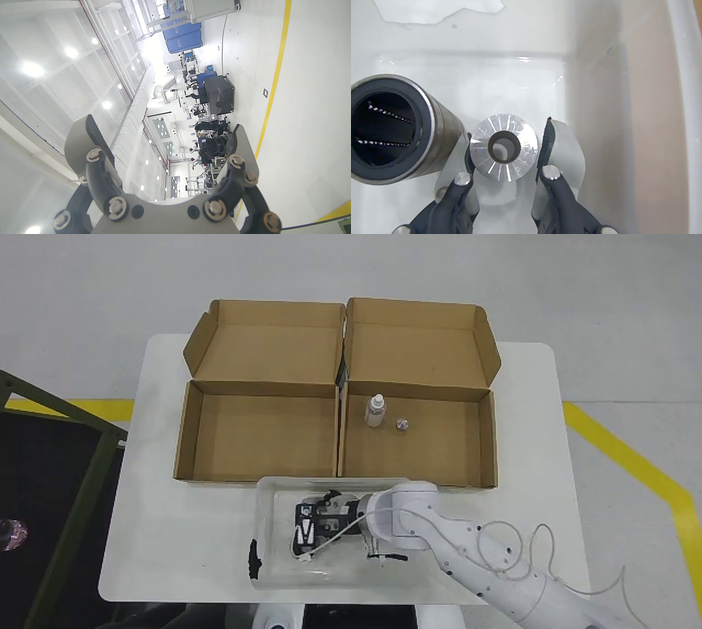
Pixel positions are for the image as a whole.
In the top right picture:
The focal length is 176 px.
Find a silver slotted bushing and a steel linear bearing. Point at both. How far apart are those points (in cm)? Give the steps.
Silver slotted bushing: pixel (520, 162), depth ≈ 9.7 cm
Steel linear bearing: pixel (432, 138), depth ≈ 8.1 cm
Offset in the image plane ≈ 4.3 cm
Depth offset = 9.7 − 8.1 = 1.6 cm
Straight-line distance = √(offset in the image plane² + depth offset²) = √(4.3² + 1.6²) = 4.6 cm
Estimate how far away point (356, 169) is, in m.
0.075
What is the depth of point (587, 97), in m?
0.131
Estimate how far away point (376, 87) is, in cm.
8.1
